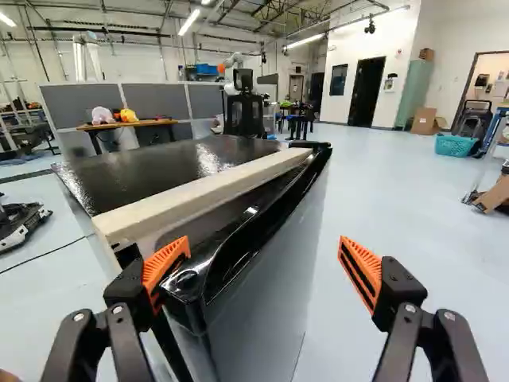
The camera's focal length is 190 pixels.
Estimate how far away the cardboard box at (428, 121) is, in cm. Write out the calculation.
Actual size ≈ 74.6 cm
Edges: (413, 119), (440, 123)
Size in pixels = √((440 - 413)² + (123 - 119)²) = 27 px
Distance = focal length × actual size / size in pixels = 190 × 74.6 / 27 = 525.0 cm
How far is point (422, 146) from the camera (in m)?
4.216
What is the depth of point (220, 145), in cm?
48.5
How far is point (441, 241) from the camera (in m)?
1.370
